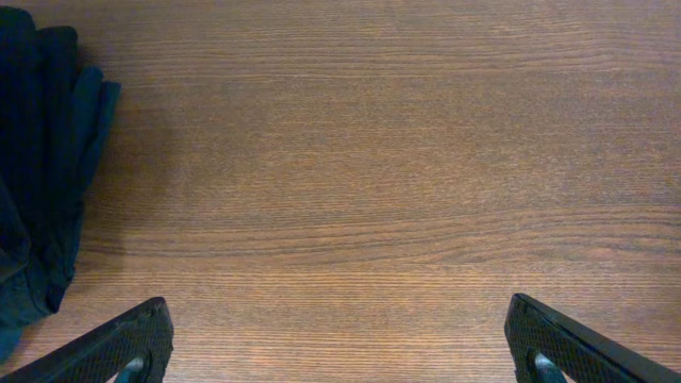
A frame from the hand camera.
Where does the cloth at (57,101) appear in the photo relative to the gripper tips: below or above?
above
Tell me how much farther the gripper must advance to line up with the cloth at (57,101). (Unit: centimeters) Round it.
21
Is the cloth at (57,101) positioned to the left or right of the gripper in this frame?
left
